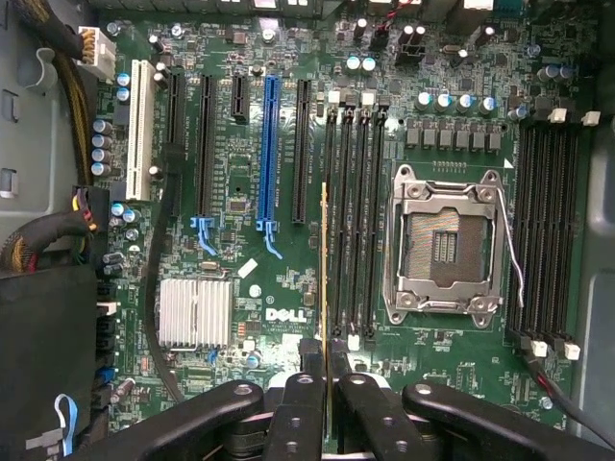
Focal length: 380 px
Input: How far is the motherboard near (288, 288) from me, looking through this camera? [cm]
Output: 24.8 cm
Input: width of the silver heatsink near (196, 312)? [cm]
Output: 4.6 cm
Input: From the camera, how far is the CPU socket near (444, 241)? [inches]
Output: 9.6 in
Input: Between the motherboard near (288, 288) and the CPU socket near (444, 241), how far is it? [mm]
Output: 105 mm
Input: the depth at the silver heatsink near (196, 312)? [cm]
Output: 24.2 cm
